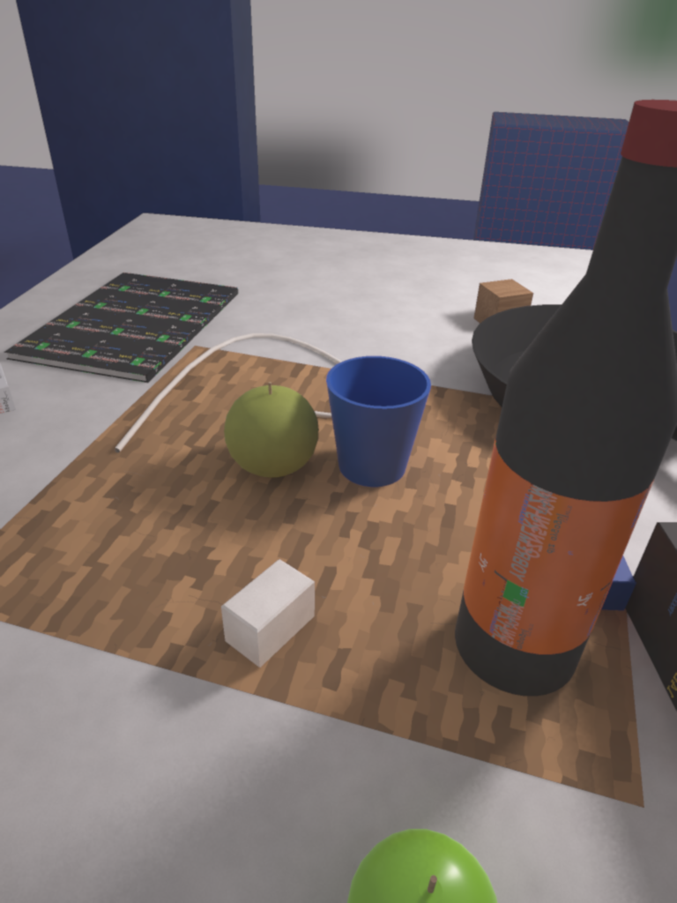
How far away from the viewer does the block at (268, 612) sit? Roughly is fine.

Looking through the camera, the block at (268, 612) is about 15 in away.

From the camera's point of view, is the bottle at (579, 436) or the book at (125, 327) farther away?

Comparing the book at (125, 327) with the bottle at (579, 436), the object at greater depth is the book.

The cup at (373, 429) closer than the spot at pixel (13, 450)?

Yes

